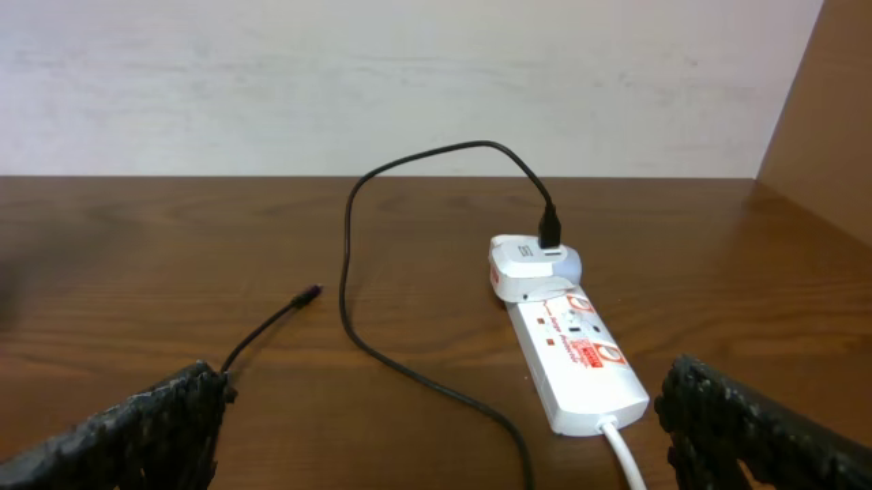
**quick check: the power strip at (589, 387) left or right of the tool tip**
I'm going with right.

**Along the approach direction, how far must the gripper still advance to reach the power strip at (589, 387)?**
Estimated 0.141m.

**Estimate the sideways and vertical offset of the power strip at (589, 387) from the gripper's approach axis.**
It's 0.097m to the right and 0.124m down in the gripper's frame.

